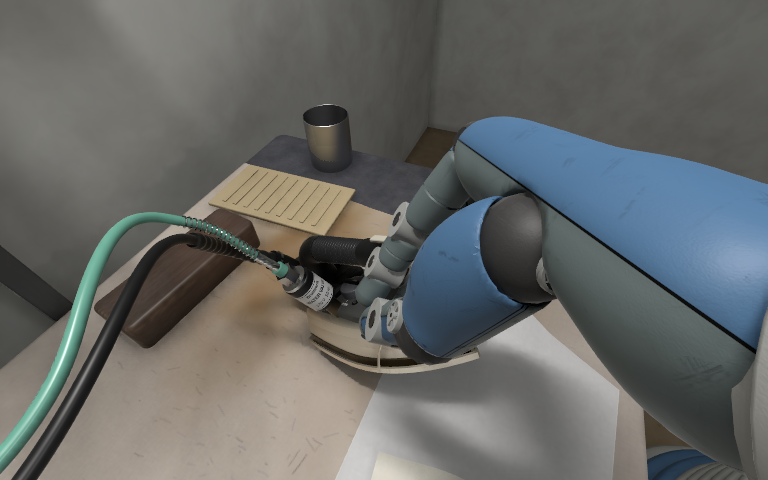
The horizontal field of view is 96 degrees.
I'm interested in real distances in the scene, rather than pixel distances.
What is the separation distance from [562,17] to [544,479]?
6.489ft

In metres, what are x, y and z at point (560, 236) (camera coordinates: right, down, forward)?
(0.048, -0.001, 0.095)

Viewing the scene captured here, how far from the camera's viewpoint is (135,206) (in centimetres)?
62.4

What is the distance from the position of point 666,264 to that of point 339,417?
38.0 centimetres

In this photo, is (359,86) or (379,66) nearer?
(359,86)

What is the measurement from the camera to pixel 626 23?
1.58 m

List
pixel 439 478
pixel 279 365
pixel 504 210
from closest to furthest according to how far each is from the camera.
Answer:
pixel 504 210
pixel 439 478
pixel 279 365

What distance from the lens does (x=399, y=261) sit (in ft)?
0.80

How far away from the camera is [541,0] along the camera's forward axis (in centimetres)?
164.8

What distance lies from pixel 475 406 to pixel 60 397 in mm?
475

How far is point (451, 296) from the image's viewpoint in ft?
0.42

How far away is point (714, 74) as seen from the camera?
62.33 inches

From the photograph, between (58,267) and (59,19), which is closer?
(59,19)

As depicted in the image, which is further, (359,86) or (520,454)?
(359,86)

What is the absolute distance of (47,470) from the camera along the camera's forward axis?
352 millimetres

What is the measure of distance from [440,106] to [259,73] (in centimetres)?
161.2

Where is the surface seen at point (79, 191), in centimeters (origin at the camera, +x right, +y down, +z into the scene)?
(-46.9, -7.5, 53.5)

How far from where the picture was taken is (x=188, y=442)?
14.46 inches

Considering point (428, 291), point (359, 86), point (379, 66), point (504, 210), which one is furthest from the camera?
point (379, 66)

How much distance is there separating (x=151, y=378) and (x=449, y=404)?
352 mm

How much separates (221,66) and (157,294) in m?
0.51

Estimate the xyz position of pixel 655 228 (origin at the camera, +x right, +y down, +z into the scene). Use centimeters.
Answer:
(5.8, -0.2, 7.4)

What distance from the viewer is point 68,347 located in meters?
0.17
